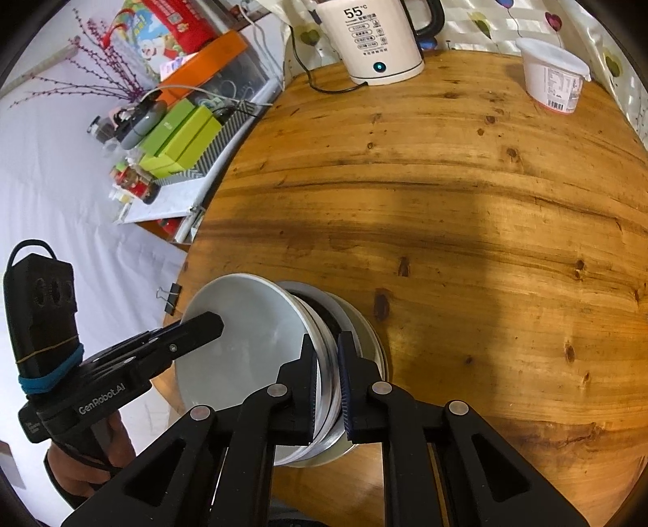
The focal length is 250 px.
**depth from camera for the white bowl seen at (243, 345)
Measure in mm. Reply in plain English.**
164 mm from the camera.

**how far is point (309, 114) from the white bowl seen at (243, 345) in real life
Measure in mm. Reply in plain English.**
It comes to 388 mm.

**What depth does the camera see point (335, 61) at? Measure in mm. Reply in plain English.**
Approximately 451 mm.

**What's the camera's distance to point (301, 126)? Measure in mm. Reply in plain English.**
363 mm.

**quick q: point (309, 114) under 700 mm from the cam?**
yes

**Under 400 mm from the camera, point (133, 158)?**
no

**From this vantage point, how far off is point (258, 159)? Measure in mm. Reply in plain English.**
It's 376 mm away.

